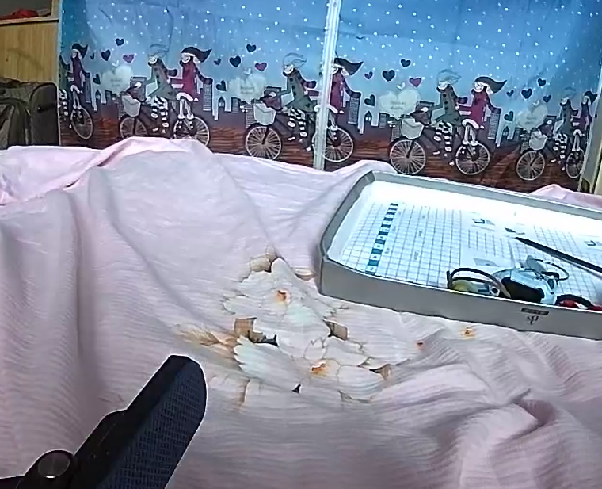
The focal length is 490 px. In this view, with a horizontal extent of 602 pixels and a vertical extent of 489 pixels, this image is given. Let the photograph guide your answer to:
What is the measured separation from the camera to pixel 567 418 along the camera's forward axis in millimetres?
224

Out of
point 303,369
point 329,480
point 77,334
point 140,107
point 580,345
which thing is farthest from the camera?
point 140,107

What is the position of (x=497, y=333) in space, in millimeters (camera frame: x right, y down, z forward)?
(154, 73, 361)

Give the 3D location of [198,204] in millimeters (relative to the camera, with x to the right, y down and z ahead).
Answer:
(-109, -40, 505)

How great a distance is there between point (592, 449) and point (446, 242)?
12.38 inches

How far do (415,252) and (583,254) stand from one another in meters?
0.204

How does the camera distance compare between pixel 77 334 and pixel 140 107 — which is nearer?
pixel 77 334

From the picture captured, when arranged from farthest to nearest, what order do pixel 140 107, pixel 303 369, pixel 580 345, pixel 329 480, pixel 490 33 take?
pixel 140 107 → pixel 490 33 → pixel 580 345 → pixel 303 369 → pixel 329 480

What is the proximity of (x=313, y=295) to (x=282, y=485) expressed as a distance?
8.68 inches

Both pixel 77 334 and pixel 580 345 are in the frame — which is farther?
pixel 580 345

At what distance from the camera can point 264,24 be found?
1.075 meters

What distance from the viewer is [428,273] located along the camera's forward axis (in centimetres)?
44.5

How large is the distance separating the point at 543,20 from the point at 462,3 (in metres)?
0.222

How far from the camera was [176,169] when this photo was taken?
1.881ft

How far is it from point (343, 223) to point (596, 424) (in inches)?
12.50

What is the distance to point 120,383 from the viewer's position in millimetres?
257

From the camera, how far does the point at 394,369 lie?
31.6 centimetres

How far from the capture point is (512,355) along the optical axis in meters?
0.325

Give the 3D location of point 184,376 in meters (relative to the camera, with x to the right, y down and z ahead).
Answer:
(-0.027, 0.029, 0.104)

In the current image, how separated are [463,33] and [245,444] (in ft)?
3.624

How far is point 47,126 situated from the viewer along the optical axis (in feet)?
4.124

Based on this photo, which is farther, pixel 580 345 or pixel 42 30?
pixel 42 30

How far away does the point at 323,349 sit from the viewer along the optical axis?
33.0cm
